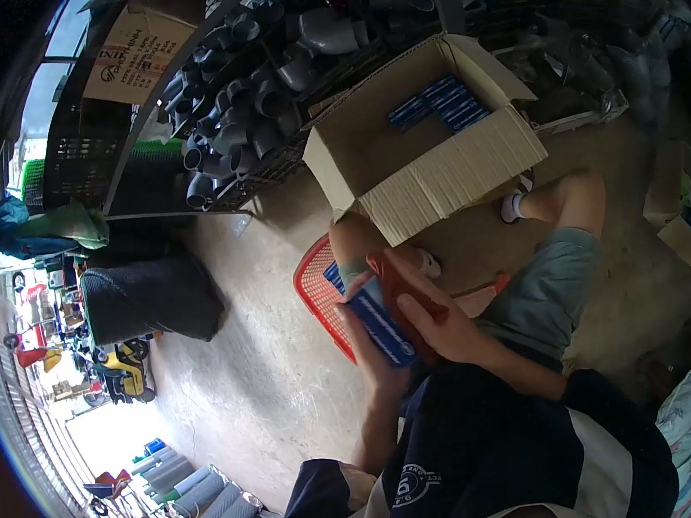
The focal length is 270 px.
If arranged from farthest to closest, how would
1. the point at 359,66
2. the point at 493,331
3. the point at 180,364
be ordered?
1. the point at 180,364
2. the point at 359,66
3. the point at 493,331

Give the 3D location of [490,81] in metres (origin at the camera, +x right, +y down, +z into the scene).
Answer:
(0.251, -0.326, 0.346)

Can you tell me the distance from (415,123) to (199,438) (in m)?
3.251

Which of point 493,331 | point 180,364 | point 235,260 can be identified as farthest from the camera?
point 180,364

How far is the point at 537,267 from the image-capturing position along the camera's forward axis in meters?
0.397

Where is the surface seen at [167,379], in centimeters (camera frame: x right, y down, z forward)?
(-199.3, 127.5, 218.8)

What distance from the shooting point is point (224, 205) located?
3.671ft

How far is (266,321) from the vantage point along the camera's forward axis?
1366 millimetres

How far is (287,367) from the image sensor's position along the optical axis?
52.39 inches

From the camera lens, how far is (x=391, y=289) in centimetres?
28.4

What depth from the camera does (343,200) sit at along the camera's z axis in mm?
529

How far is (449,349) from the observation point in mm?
265

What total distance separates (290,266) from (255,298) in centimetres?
34.3

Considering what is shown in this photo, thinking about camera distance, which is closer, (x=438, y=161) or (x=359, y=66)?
(x=438, y=161)

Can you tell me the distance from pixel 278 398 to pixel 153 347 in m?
1.917

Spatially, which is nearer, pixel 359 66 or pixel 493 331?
pixel 493 331

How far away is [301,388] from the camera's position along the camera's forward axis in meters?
1.302

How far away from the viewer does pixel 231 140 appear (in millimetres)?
790

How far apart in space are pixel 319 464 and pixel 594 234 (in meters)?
0.606

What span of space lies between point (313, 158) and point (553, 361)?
649 millimetres

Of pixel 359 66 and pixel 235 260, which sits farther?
pixel 235 260

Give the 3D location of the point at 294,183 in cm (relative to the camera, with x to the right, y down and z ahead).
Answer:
(-23.7, -34.5, 117.3)

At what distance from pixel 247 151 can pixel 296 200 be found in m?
0.423
